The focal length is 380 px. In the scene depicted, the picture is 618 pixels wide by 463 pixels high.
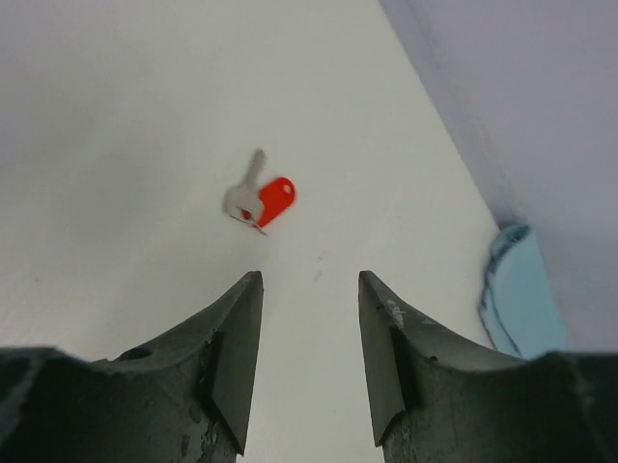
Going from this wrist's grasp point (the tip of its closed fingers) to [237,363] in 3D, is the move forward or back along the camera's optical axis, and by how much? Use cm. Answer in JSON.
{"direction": "back", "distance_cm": 5.0}

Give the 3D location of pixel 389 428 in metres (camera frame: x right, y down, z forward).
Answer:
(0.018, 0.047, 0.089)

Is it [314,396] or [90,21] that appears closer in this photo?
[90,21]

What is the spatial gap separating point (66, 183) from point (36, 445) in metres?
0.18

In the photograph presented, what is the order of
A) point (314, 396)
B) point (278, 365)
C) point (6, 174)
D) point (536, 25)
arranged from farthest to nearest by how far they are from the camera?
point (536, 25)
point (314, 396)
point (278, 365)
point (6, 174)

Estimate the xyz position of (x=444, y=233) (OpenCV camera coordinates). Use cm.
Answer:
(15.0, 0.4, 43.7)

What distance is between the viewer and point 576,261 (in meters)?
0.57

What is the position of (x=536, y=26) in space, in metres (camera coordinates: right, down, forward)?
(0.202, -0.186, 0.339)

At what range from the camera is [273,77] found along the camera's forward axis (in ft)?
0.89

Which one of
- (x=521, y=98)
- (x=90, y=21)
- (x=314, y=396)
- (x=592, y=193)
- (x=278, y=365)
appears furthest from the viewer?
(x=592, y=193)

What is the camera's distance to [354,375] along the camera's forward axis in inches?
12.63

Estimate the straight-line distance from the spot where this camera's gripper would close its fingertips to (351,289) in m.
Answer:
0.18

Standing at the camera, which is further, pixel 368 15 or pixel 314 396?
pixel 368 15

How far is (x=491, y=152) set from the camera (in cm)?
47.5

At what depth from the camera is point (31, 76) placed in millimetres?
172

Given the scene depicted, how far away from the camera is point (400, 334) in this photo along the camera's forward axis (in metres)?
0.09

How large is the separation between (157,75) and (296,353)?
0.20m

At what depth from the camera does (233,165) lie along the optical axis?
0.25 m

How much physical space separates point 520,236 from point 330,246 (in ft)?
1.19

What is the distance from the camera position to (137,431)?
5.1 cm

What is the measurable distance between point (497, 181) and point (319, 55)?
12.82 inches

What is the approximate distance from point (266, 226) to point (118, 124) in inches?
4.29

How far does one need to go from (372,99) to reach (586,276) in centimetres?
48.5

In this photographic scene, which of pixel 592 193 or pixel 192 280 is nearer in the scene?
pixel 192 280

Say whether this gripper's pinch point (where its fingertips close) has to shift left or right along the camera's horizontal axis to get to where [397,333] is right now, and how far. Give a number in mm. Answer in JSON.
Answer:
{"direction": "right", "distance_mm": 21}

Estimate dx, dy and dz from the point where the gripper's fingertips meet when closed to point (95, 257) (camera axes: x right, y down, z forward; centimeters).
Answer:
(-10.8, -0.6, 3.9)

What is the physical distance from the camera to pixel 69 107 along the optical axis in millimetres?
182
